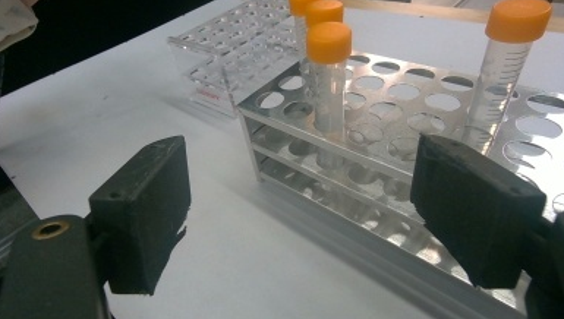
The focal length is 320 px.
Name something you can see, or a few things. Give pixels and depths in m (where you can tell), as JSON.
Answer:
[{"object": "metal rack", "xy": [378, 224], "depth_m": 0.197}, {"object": "clear rack", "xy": [219, 49]}]

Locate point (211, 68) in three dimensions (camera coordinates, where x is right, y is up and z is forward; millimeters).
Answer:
(-68, 88, 305)

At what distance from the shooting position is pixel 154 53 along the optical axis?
0.485 metres

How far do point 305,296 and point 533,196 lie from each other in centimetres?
14.8

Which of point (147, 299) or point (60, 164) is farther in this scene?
point (60, 164)

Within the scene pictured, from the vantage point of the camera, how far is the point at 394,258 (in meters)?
0.200

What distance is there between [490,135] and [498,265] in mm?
106

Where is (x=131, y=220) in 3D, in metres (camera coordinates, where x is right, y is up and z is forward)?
(-0.033, -0.013, 0.069)

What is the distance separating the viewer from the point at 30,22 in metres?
0.270

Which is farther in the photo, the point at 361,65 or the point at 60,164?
the point at 60,164

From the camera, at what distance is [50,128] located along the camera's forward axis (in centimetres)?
36.5

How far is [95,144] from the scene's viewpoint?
1.084 feet

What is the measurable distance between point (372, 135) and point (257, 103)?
0.081 metres

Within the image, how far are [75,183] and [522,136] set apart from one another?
13.22 inches

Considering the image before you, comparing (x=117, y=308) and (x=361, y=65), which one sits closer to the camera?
(x=117, y=308)

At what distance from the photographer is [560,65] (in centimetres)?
32.0

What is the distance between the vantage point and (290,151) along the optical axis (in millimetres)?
217

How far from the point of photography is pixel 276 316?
0.182 m
